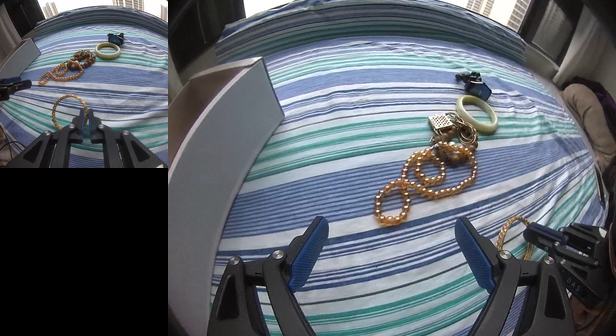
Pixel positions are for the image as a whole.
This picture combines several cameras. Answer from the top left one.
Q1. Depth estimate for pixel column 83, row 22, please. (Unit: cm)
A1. 42.7

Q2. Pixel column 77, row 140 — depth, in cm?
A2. 6.0

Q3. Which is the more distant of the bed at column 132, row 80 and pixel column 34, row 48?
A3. pixel column 34, row 48

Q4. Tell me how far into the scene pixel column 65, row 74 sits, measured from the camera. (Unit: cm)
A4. 20.3

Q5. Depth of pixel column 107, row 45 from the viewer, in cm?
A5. 23.2

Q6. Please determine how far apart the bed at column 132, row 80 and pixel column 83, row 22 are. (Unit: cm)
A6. 51.0

